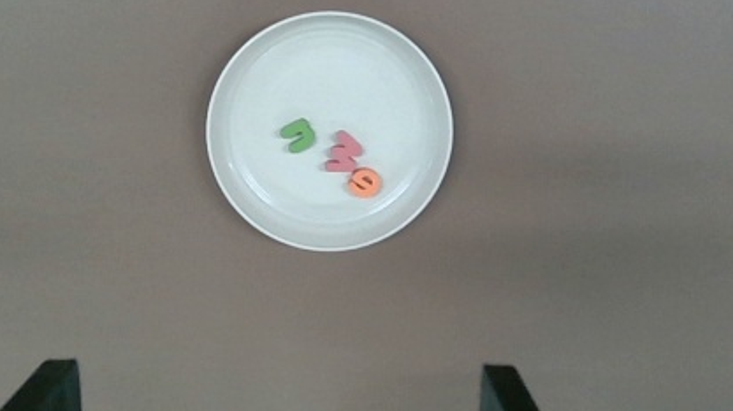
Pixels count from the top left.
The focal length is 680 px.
Give the lateral move that would center the gripper on the beige plate near x=275, y=79. Reply in plain English.
Answer:
Just about 3.1 centimetres left.
Approach-axis distance from fingertips to the beige plate near x=275, y=79, please. Reply in plain English.
Answer:
Still 40.3 centimetres.
What vertical correction in the tool frame aligns the tool tip with the beige plate near x=275, y=79? Reply in plain English.
Answer:
Move 5.7 centimetres up.
